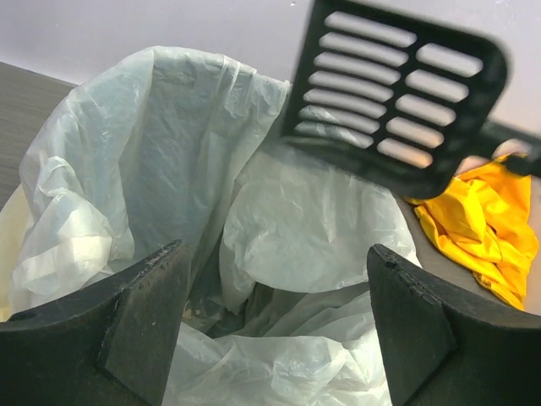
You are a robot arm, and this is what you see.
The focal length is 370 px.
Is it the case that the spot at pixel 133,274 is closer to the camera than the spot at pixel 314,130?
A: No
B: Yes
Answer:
B
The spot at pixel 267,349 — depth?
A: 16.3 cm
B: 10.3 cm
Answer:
A
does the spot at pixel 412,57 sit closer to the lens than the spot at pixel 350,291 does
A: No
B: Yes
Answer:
B
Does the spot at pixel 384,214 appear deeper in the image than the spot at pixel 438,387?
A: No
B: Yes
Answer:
B
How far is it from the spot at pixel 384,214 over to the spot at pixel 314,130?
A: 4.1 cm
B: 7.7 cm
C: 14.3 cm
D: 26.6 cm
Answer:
B
